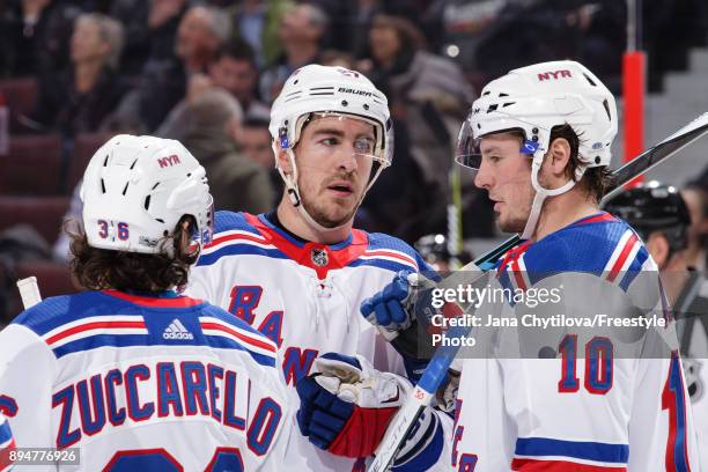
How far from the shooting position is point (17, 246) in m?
11.9

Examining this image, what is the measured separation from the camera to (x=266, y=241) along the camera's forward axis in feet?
17.9

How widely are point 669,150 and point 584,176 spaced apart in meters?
0.84

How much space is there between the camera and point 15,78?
1294cm

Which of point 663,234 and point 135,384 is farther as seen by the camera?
point 663,234

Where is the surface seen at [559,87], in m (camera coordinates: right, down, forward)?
(0.38, -0.28, 4.44)

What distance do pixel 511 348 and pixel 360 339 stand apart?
3.91 feet

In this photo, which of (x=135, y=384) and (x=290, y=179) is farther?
(x=290, y=179)

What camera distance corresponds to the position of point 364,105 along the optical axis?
17.9ft

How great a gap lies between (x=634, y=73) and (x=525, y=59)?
79.6 inches

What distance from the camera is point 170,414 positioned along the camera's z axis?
3.95 m

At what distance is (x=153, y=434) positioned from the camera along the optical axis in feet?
12.9

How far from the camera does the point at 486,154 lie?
456 centimetres

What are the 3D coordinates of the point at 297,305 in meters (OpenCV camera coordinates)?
(-0.13, 0.16, 5.30)

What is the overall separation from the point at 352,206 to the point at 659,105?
3.74 meters

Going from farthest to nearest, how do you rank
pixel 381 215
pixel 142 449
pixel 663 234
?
1. pixel 381 215
2. pixel 663 234
3. pixel 142 449

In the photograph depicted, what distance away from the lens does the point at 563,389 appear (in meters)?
4.02

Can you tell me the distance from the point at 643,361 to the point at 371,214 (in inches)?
267

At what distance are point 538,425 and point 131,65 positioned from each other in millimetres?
8727

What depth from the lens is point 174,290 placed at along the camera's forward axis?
13.8ft

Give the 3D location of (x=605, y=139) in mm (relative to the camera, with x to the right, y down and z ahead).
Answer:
(468, -180, 4410)

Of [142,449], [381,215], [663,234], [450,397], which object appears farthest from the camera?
[381,215]

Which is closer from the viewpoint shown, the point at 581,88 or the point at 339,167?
the point at 581,88
